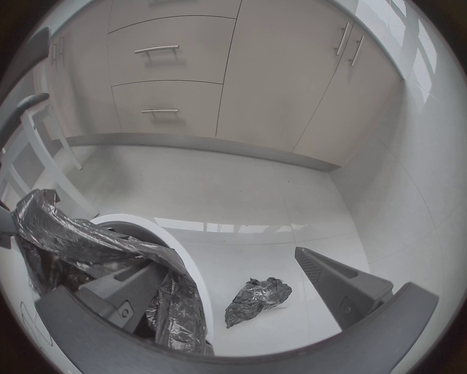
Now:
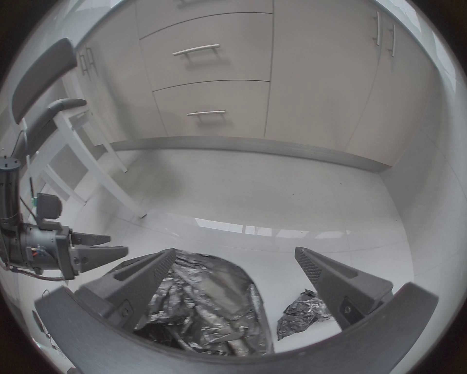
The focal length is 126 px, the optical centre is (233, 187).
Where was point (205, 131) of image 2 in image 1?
[159, 129]
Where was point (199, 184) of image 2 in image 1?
[151, 182]
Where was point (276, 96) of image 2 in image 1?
[228, 99]
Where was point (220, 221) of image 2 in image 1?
[170, 217]
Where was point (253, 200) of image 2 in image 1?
[202, 197]
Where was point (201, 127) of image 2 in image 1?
[155, 125]
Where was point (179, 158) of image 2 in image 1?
[133, 155]
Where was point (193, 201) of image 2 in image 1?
[145, 198]
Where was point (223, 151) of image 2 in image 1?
[177, 149]
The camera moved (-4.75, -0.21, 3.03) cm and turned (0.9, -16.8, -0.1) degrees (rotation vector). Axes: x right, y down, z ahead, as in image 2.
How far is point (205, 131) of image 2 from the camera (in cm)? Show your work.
Match in image 1: (159, 129)
Lens distortion: too large to triangulate
Depth ~ 50.9 cm
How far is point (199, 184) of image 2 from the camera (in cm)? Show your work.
Match in image 1: (151, 182)
Lens distortion: too large to triangulate
Depth ~ 49.9 cm
